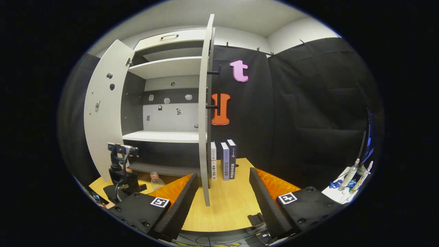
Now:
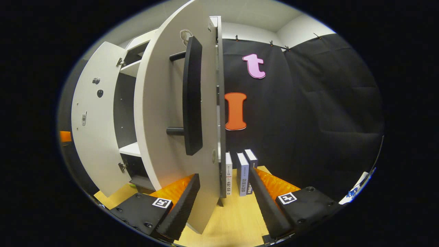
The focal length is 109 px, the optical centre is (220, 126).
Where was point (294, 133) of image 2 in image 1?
[272, 129]
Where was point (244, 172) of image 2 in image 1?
[225, 155]
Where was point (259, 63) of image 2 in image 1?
[243, 69]
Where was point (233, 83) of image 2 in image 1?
[219, 85]
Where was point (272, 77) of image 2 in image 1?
[254, 80]
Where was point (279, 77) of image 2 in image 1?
[260, 81]
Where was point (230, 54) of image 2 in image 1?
[219, 60]
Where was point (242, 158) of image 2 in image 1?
[224, 145]
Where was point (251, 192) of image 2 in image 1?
[234, 178]
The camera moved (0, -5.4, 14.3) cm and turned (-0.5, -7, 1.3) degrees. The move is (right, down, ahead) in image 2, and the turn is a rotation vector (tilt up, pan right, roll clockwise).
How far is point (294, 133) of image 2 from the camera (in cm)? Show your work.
Match in image 1: (272, 129)
Lens distortion: too large to triangulate
Depth ≈ 78.0 cm
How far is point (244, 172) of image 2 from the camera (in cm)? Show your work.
Match in image 1: (225, 155)
Lens distortion: too large to triangulate
Depth ≈ 45.6 cm
